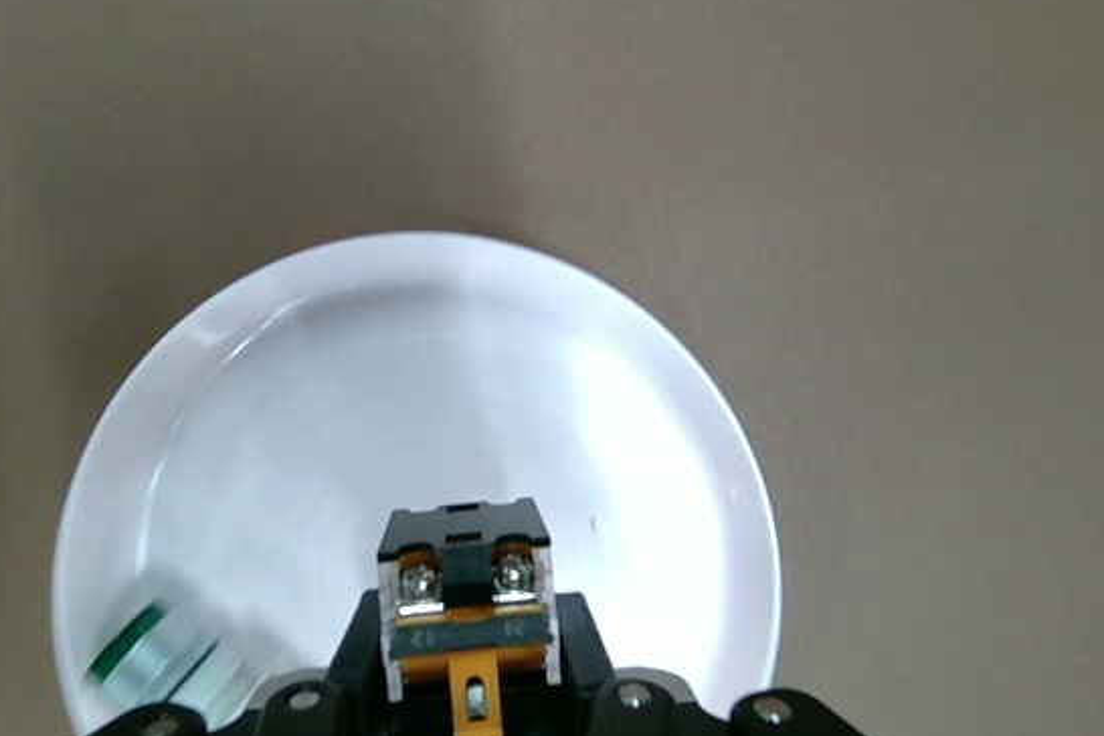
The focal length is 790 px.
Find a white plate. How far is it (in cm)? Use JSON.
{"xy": [373, 375], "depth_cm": 20.5}
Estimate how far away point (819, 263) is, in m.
0.219
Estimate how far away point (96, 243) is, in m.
0.212
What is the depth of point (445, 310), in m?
0.205
